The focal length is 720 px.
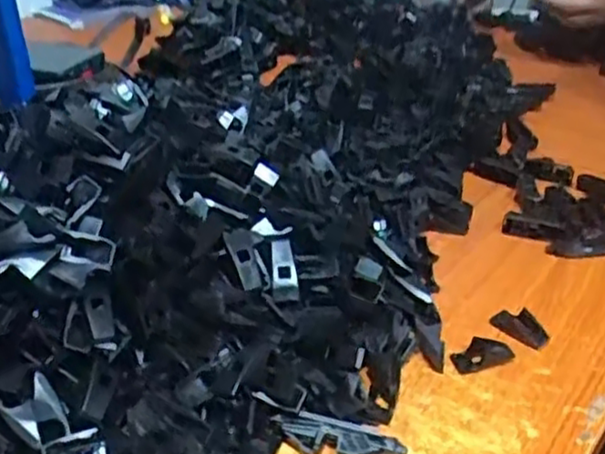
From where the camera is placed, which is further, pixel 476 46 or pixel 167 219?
pixel 476 46

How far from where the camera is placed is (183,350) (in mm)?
434

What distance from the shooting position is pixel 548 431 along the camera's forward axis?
439 mm

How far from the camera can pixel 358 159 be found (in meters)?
0.691

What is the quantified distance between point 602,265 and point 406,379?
0.733 feet

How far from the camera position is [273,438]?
429mm

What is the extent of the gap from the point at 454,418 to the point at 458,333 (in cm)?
8.2

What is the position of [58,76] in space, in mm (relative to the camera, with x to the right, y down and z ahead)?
(-262, -162, 776)

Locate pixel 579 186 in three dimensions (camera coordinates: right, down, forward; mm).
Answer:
(262, -38, 681)

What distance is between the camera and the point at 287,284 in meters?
0.469

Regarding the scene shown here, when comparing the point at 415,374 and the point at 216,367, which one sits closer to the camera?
the point at 216,367

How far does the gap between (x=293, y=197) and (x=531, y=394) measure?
0.211 m

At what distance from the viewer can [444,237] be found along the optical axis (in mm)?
612

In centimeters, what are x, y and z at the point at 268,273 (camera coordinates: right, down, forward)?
(-2.2, 3.1, 47.1)

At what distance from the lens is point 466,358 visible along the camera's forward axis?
49.0 cm

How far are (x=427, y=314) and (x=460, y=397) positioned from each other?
0.074 metres

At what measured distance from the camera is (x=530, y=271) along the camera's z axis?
0.579 metres

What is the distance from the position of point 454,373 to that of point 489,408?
0.119ft

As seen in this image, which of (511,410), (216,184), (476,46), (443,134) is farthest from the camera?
(476,46)

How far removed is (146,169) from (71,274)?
9.3 cm

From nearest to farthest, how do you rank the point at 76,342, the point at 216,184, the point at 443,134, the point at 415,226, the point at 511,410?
the point at 76,342 → the point at 511,410 → the point at 216,184 → the point at 415,226 → the point at 443,134

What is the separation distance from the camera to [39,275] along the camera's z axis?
41.6 cm
